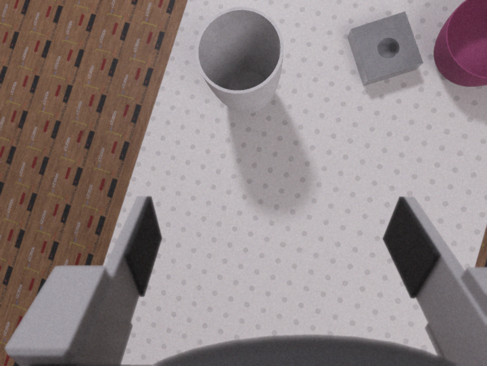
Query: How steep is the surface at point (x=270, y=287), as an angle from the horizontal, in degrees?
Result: around 0 degrees
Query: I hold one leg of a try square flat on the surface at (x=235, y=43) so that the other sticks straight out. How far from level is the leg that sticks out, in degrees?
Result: around 6 degrees
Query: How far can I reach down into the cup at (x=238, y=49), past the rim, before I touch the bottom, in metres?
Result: around 0.13 m
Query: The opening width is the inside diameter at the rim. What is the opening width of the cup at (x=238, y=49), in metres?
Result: around 0.09 m
